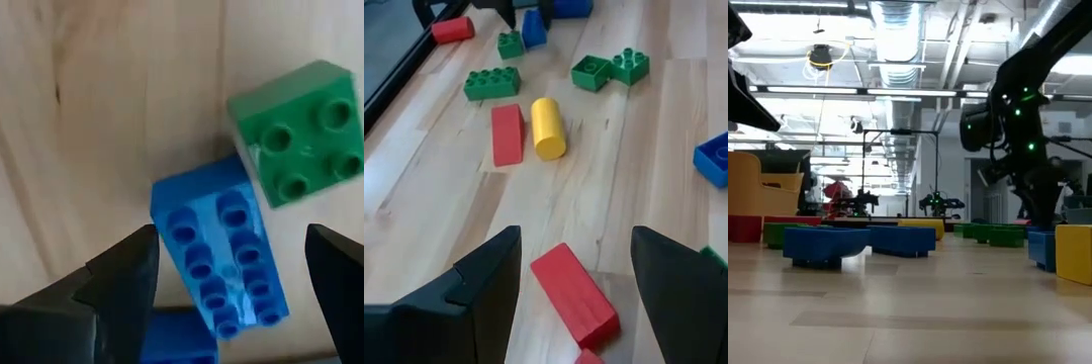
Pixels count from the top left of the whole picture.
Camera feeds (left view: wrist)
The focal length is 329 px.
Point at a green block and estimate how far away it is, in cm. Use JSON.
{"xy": [302, 131], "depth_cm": 8.5}
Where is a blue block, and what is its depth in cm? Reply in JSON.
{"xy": [220, 257], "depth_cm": 10.7}
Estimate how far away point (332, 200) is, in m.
0.122
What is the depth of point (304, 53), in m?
0.095
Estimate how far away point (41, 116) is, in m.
0.098
